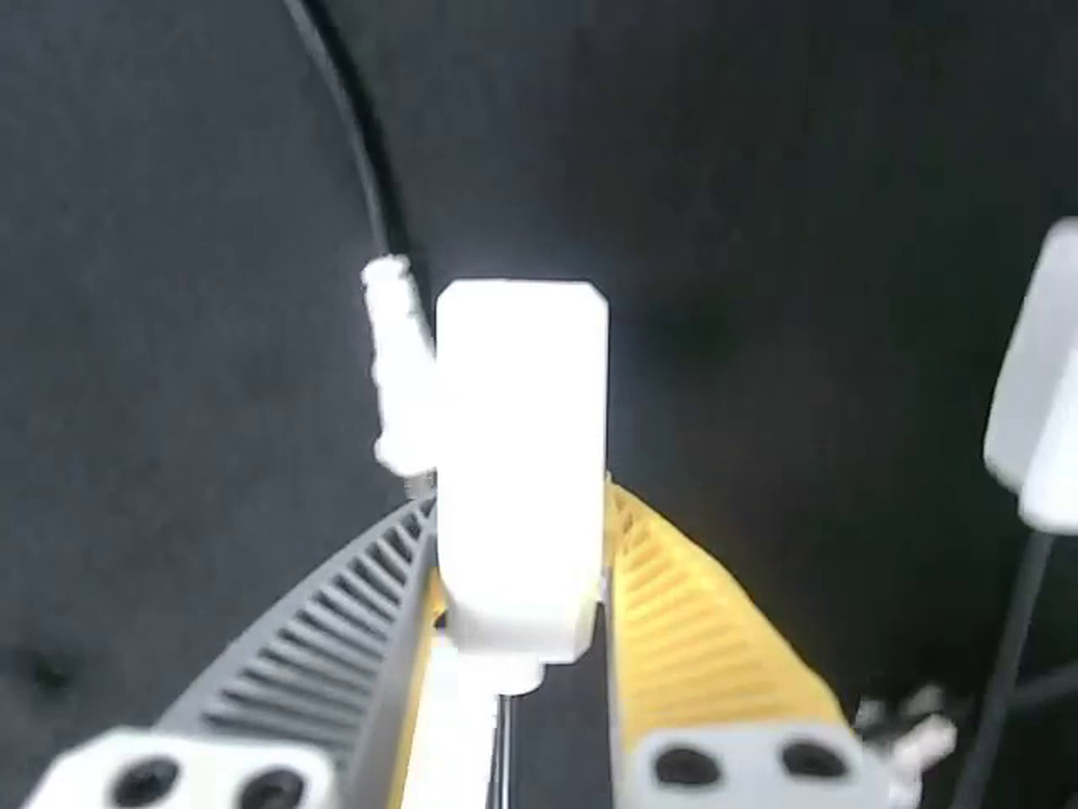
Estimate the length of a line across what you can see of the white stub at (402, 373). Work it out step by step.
True span ≈ 4.1 cm
Edges: (393, 254), (411, 478)
Apparent span = sqrt((411 - 393)^2 + (478 - 254)^2) = 225 px
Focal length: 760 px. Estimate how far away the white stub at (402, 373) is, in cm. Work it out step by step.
Depth = focal length * true span / apparent span = 760 * 4.1 / 225 = 13.8 cm
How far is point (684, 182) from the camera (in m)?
0.133
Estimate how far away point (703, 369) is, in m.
0.146
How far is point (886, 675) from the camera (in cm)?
17.3
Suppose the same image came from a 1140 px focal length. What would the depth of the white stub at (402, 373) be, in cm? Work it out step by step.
Depth = focal length * true span / apparent span = 1140 * 4.1 / 225 = 20.8 cm
